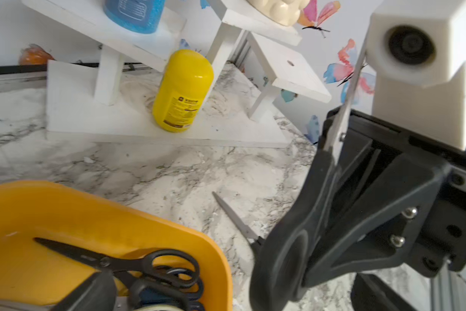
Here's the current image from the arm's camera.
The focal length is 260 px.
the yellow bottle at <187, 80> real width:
6.9 cm
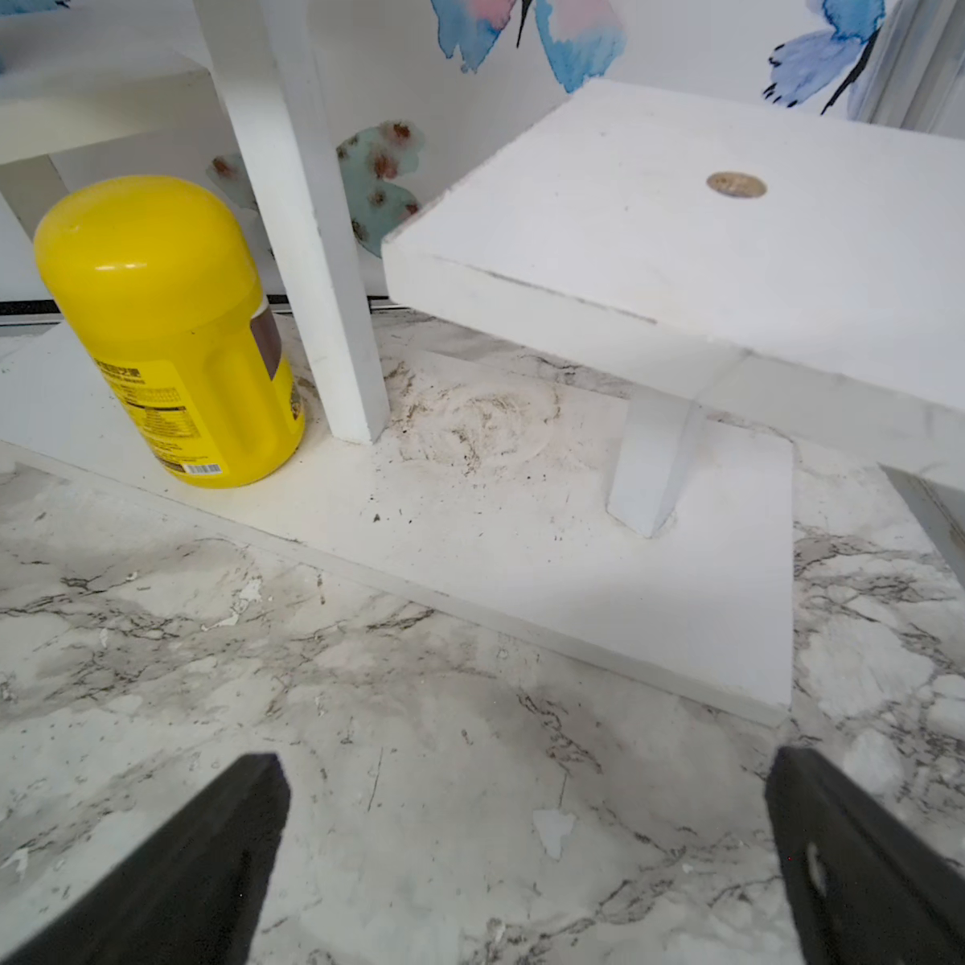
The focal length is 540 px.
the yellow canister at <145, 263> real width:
7.1 cm
